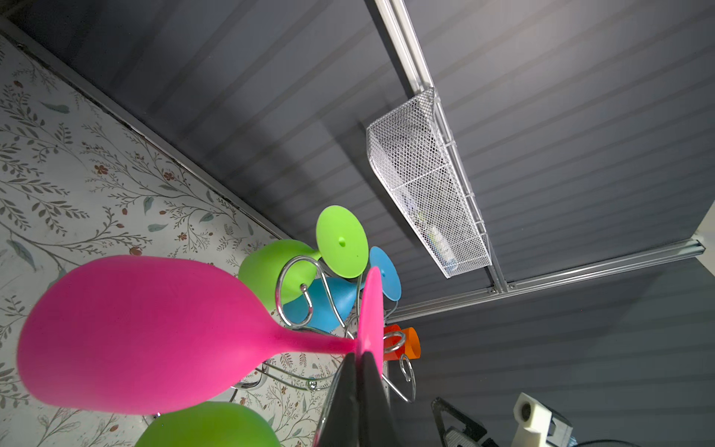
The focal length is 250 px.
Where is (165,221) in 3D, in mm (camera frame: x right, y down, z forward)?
(-336, -3, 437)

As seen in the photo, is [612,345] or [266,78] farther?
[612,345]

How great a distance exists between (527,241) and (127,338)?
2.733 ft

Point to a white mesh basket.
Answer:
(422, 182)

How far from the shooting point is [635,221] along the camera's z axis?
63.4 cm

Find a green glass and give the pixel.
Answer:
[341, 241]

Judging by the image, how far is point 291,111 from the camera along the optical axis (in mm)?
457

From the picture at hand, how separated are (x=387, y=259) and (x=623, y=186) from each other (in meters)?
0.58

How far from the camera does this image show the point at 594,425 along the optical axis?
0.62 m

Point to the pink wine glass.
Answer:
(135, 333)

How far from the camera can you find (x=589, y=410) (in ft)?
2.11

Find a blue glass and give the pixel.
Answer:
(344,294)

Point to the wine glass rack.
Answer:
(280, 287)

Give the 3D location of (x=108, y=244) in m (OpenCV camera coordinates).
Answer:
(-0.361, 0.028, 0.363)

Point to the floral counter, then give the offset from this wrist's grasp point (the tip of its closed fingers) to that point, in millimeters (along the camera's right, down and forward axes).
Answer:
(77, 174), offset (-401, -117, 264)

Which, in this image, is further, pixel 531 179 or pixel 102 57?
pixel 531 179

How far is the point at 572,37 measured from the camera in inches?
14.17

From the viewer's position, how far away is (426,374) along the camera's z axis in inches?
35.69

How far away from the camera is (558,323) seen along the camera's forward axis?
771 mm

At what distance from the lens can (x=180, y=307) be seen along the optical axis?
0.404 ft

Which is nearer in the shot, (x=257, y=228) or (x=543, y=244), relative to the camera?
(x=257, y=228)

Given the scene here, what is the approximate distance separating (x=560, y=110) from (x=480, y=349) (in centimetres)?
71.9

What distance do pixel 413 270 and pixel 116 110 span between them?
31.67 inches
